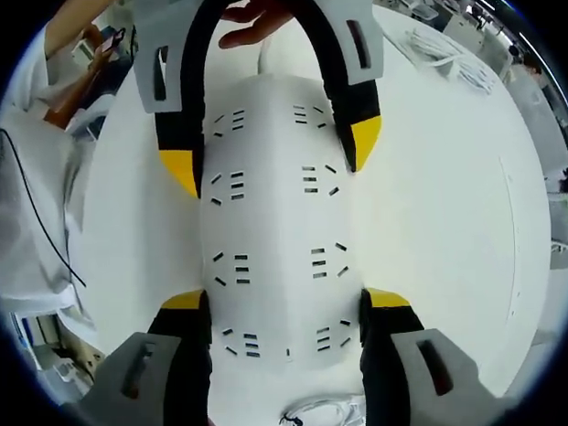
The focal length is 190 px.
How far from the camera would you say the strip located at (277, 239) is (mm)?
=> Approx. 95 mm
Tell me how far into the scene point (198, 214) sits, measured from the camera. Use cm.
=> Approx. 13.0 cm
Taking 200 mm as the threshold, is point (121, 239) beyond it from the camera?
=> No
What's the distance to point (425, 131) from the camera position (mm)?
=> Approx. 143 mm
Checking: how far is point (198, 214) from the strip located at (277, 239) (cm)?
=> Approx. 6.8 cm
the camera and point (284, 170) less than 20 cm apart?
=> Yes
